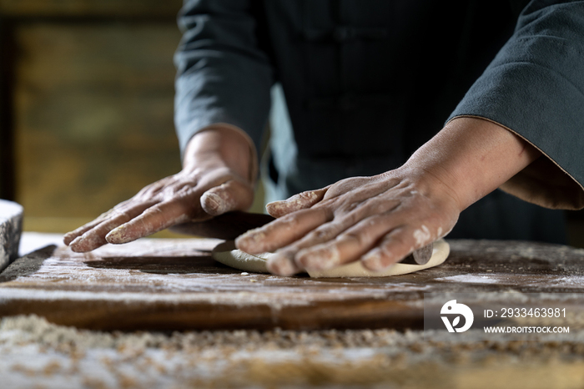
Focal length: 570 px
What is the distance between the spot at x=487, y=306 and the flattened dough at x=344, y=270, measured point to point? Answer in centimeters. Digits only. 11.6
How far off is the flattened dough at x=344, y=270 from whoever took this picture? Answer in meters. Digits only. 0.445
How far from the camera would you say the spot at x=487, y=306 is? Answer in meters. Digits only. 0.367
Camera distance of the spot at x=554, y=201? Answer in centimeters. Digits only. 50.5
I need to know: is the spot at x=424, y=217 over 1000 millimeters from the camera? no
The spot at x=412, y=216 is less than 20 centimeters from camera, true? no
